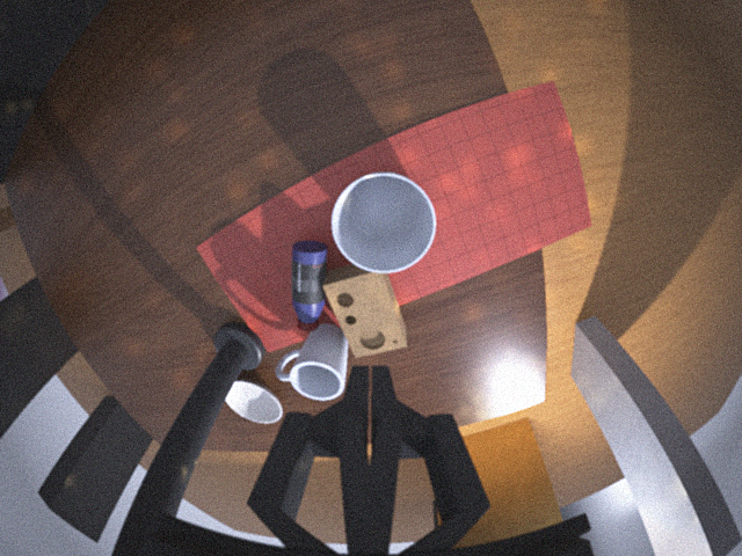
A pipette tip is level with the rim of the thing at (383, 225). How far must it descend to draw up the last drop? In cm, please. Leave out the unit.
7
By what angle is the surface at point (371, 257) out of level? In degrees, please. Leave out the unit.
86
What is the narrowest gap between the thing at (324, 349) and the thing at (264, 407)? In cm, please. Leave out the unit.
10
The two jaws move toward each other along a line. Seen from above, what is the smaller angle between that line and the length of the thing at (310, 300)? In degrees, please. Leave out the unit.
84
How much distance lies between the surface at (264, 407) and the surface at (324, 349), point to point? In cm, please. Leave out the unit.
28
